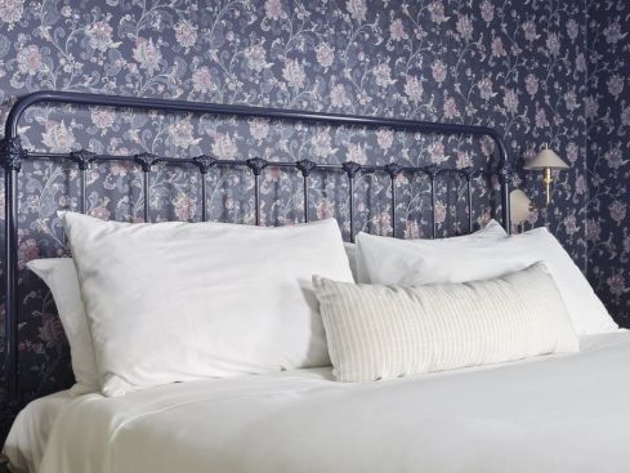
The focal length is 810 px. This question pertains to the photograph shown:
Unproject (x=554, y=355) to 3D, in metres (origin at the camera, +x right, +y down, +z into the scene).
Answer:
(0.67, 0.33, 2.25)

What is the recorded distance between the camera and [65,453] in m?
1.79

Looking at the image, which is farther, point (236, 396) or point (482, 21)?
point (482, 21)

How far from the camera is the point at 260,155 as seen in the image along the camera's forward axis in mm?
2714

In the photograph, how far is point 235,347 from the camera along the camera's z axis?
1.99m

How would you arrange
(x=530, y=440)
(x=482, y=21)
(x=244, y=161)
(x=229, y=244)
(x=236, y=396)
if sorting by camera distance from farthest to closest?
(x=482, y=21) > (x=244, y=161) > (x=229, y=244) > (x=236, y=396) > (x=530, y=440)

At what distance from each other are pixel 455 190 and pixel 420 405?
1.86 m

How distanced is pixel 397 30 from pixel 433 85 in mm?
272

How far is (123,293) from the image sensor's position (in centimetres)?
196

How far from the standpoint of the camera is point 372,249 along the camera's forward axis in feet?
8.10

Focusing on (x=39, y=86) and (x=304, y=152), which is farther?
(x=304, y=152)

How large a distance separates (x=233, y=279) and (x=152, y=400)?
44 cm

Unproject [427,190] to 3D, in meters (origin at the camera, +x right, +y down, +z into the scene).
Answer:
(0.44, -0.18, 3.19)

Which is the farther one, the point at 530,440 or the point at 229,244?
the point at 229,244

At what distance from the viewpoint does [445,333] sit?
80.3 inches

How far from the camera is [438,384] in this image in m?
1.77

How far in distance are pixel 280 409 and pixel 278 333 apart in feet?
1.62

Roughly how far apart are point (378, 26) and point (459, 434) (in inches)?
81.4

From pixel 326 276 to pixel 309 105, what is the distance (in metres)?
0.85

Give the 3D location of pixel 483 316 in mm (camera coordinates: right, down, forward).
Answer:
(441, 209, 2119)

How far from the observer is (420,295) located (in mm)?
2095

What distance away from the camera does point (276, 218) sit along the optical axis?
2.74 meters

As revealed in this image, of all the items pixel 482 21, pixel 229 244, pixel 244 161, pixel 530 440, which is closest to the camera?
pixel 530 440
